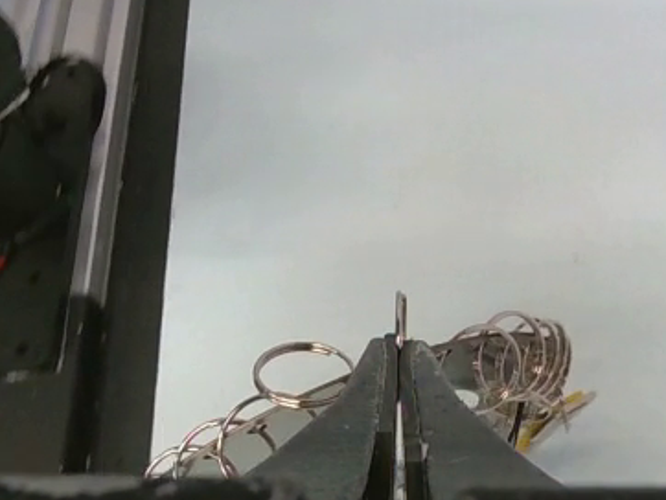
Operator: What's the depth of the spot at pixel 503,272 in this frame (m)? Leave out the unit.
Robot: 0.364
Operator: distance from camera to the spot at pixel 153,280 (m)? Leave out the unit.
Robot: 0.402
Operator: Estimate the camera's range to the spot at pixel 466,157. Report lengths in m. Leave out the unit.
Robot: 0.402
Operator: Tell me if the spot at pixel 655,363 is beyond 0.4 meters from the camera.
Robot: No
Operator: please estimate depth for the spot at pixel 28,43
Report lengths in m. Leave out the unit.
Robot: 0.498
